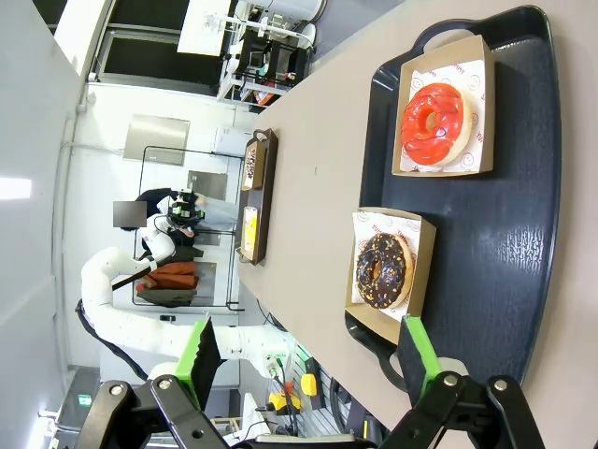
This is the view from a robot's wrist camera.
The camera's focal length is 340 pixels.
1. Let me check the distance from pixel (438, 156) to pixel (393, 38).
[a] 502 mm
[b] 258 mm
[b] 258 mm
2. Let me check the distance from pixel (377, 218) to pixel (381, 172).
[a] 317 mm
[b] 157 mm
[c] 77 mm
[c] 77 mm
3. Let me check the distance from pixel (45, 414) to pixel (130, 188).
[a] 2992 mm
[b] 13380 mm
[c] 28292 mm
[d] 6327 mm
[a] 2992 mm
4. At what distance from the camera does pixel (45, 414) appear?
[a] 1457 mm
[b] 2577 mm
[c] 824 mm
[b] 2577 mm
